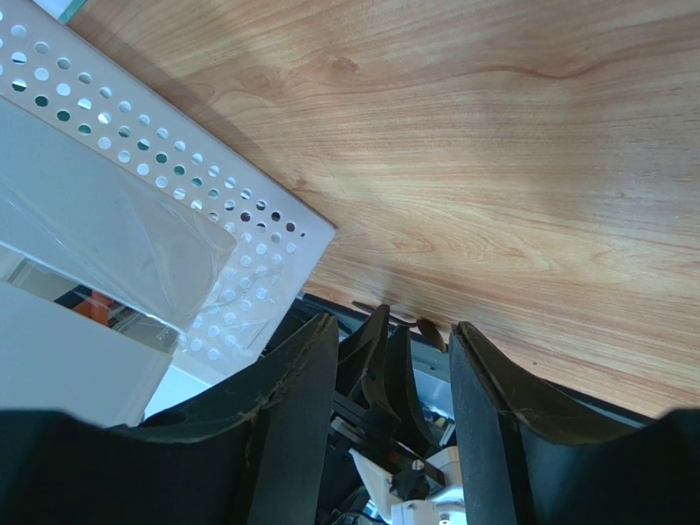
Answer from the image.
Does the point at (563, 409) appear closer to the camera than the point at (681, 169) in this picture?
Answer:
Yes.
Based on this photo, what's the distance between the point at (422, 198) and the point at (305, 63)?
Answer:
Approx. 6.3 cm.
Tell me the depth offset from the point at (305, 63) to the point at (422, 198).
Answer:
Approx. 3.7 cm.
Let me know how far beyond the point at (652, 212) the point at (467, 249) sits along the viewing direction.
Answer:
Approx. 8.4 cm.
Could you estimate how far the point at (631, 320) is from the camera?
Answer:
Approx. 17.3 cm.
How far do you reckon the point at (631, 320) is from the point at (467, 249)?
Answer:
Approx. 6.7 cm.
